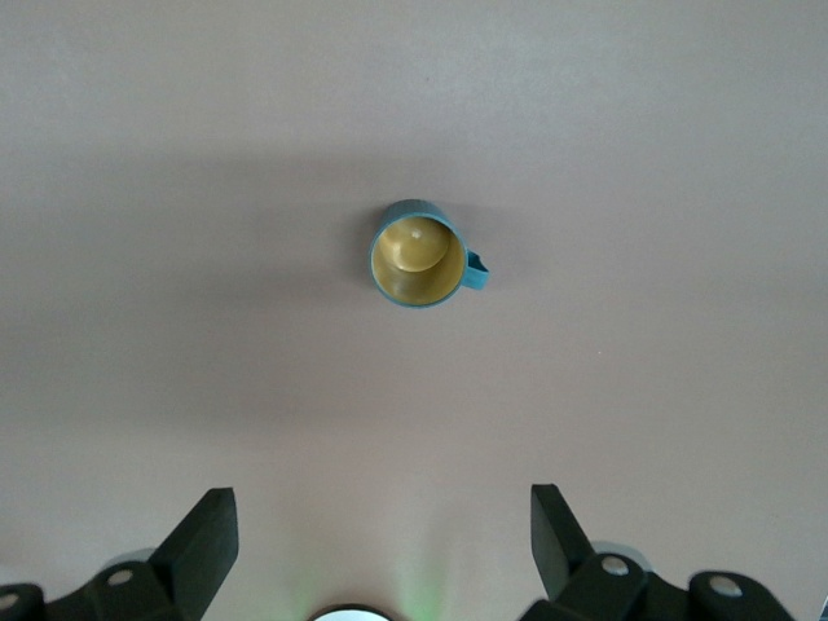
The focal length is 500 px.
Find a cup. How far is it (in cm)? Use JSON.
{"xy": [421, 259], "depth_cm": 50.8}
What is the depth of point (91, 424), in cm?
57.5
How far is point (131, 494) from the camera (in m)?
0.612
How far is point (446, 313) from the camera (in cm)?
53.6
